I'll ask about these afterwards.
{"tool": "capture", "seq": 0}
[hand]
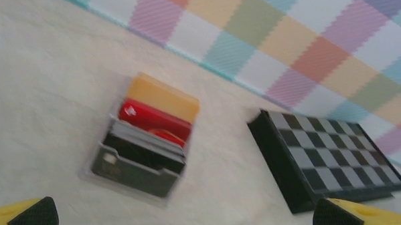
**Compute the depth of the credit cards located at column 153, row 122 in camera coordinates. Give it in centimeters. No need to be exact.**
About 31 cm

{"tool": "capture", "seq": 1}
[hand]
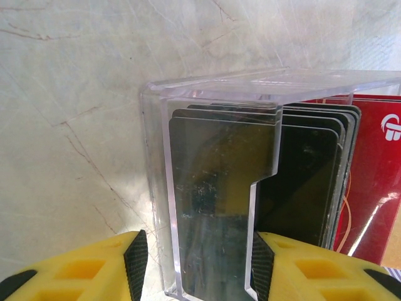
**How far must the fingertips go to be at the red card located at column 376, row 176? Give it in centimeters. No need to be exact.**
About 8 cm

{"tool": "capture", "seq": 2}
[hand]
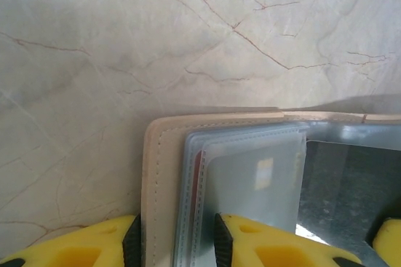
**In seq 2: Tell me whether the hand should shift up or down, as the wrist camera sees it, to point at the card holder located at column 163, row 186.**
Up

